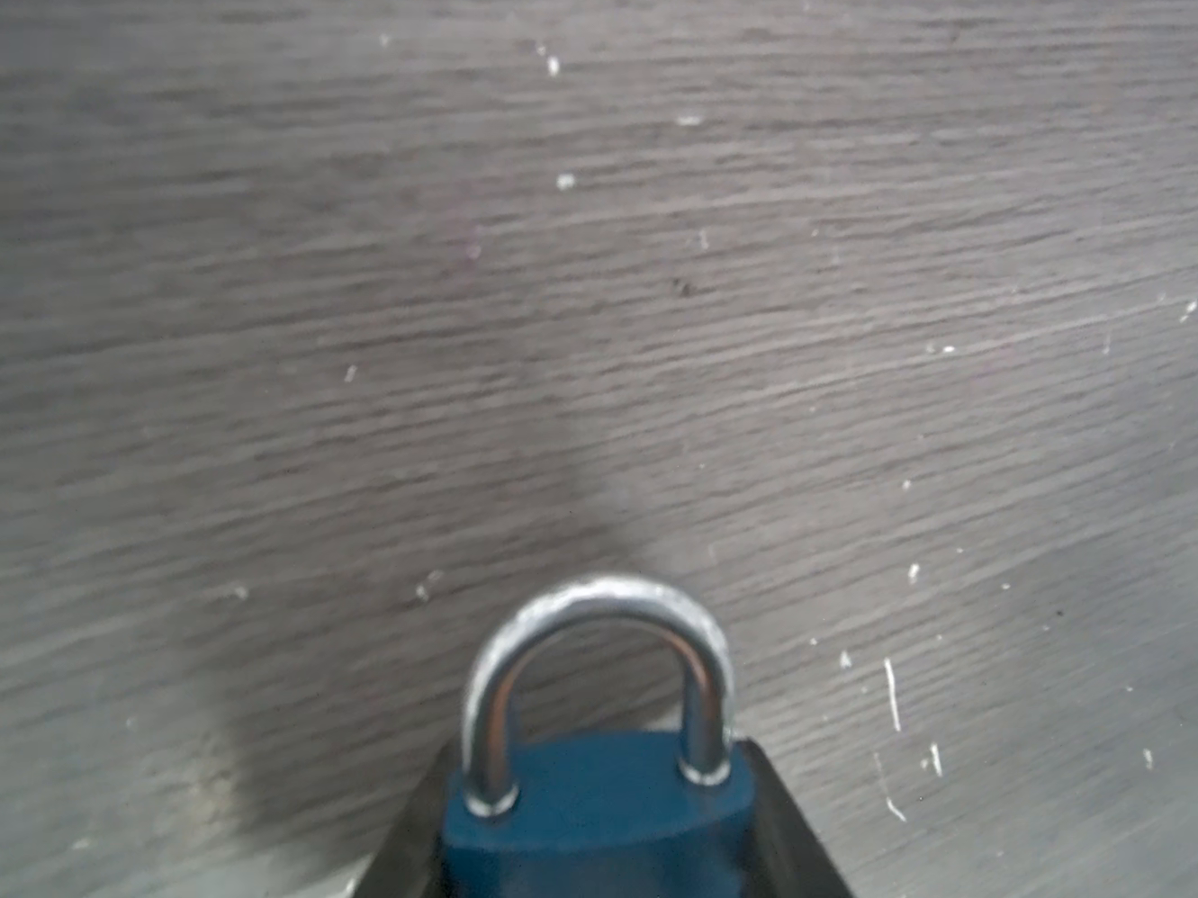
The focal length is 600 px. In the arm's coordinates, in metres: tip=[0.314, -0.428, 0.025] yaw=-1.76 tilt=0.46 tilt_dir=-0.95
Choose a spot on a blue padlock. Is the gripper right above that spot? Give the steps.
Blue padlock: at (598, 830)
Where the gripper would land: (588, 787)
Offset right in the image ≈ -0.007 m
Offset up in the image ≈ 0.011 m, ignoring height (the point only appears below the landing spot because of the viewpoint)
Image right, in the arm's axes = (cos(yaw), sin(yaw)) = (cos(-1.76), sin(-1.76)) = (-0.188, -0.982)
Image up, in the arm's axes = (-sin(yaw), cos(yaw)) = (0.982, -0.188)
Move = offset right × image right + offset up × image up = -0.007 × (-0.188, -0.982) + 0.011 × (0.982, -0.188) = (0.012, 0.005) m
Goal = tip + move = (0.314, -0.428) + (0.012, 0.005) = (0.326, -0.423) m
Length of the move = √(0.012² + 0.005²) = 0.013 m
Lined up (within 0.02 m)? 0.013 < 0.02, so yes
